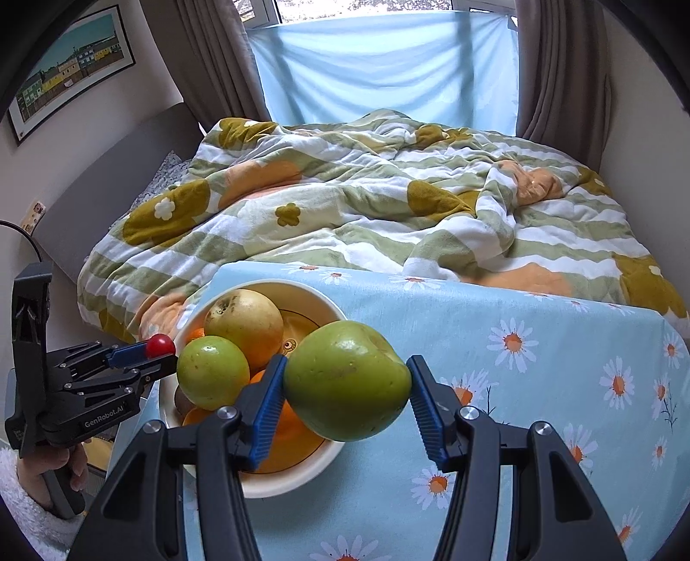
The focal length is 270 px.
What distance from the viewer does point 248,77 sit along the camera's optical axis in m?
0.897

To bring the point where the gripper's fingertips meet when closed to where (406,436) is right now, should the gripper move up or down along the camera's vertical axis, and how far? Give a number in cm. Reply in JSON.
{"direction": "down", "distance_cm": 7.4}

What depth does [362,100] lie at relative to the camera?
107.8 centimetres

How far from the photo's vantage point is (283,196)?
2.128 feet

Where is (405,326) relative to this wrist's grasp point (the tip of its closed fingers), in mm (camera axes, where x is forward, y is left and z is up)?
(111, -54, 8)

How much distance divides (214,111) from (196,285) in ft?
3.575

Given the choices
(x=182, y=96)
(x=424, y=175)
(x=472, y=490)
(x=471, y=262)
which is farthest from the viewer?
(x=182, y=96)

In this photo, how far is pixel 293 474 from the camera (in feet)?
0.515

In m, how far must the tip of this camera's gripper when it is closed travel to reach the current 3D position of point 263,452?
0.067

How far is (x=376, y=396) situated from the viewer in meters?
0.087

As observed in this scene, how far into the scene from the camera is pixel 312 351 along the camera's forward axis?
9.8cm

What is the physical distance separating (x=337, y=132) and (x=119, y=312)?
91.4 centimetres

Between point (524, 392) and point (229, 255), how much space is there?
2.153ft

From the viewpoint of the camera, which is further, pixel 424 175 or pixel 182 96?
pixel 182 96

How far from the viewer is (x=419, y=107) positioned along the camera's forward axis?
103.6cm

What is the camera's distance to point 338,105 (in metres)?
1.129

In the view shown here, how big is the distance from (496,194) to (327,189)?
1.362 ft

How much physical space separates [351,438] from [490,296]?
0.697 feet

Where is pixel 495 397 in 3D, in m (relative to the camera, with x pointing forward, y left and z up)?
(0.185, -0.125, -0.085)

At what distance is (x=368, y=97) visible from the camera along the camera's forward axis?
3.477ft

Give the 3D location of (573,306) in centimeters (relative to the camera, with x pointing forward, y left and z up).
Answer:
(21.1, -25.1, -1.3)

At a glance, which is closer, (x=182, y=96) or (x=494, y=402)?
(x=494, y=402)

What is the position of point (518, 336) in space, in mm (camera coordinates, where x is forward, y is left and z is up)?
(209, -163, -39)

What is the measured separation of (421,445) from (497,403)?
0.073 m

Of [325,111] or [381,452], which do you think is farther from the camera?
[325,111]

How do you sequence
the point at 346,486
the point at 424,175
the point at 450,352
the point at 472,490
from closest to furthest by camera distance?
1. the point at 472,490
2. the point at 346,486
3. the point at 450,352
4. the point at 424,175

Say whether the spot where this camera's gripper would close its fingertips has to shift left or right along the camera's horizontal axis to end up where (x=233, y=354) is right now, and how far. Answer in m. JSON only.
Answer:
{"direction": "left", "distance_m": 0.077}
